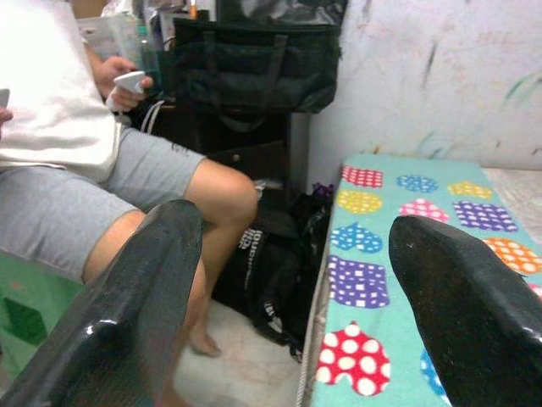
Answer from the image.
Which sits further from the lens, the spot at pixel <316, 66> or the spot at pixel <370, 36>? Reply in plain English. The spot at pixel <370, 36> is more distant.
Which one is farther, camera-wise: the spot at pixel <144, 94> or the spot at pixel <476, 182>? Reply in plain English. The spot at pixel <476, 182>, I'd say.
Please estimate how far the spot at pixel <193, 169> lies from the spot at pixel <476, 182>. Reply in plain English. approx 0.897 m
between the spot at pixel <262, 242> and the spot at pixel <29, 131> which is further from camera
Reply in plain English. The spot at pixel <262, 242>, it's more distant.
